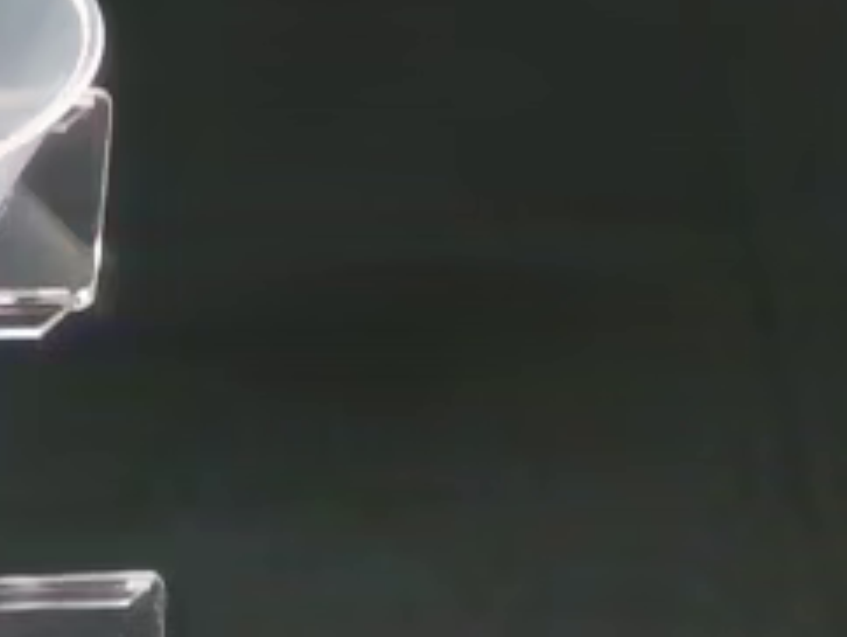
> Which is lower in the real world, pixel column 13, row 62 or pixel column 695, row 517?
Pixel column 695, row 517 is lower.
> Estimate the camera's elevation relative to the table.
It's 18.7 inches up.
